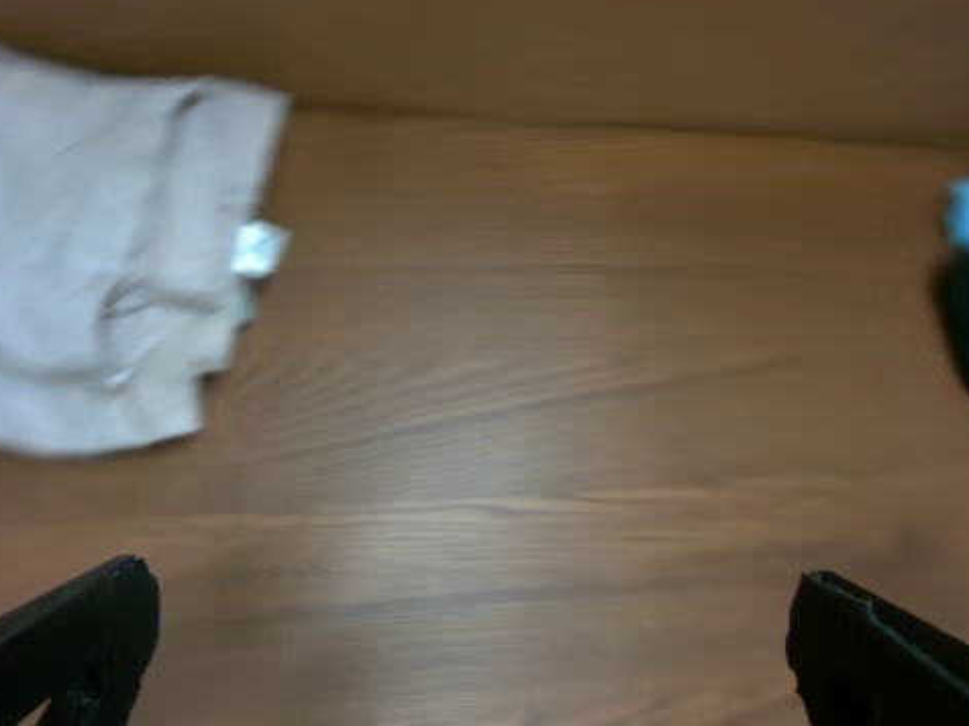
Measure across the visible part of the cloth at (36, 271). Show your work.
Physical size ≈ 27.0 cm
Edge pixels: (8, 447), (70, 70)
Size in the image = sqrt((70 - 8)^2 + (447 - 70)^2) = 382 px
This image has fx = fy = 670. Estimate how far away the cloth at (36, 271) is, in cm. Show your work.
Depth = focal length * physical size / size in the image = 670 * 27.0 / 382 = 47.4 cm
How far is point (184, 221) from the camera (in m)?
0.47
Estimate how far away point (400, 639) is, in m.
0.50
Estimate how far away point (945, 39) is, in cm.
59.9
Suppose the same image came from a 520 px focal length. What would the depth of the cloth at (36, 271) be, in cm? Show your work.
Depth = focal length * physical size / size in the image = 520 * 27.0 / 382 = 36.8 cm
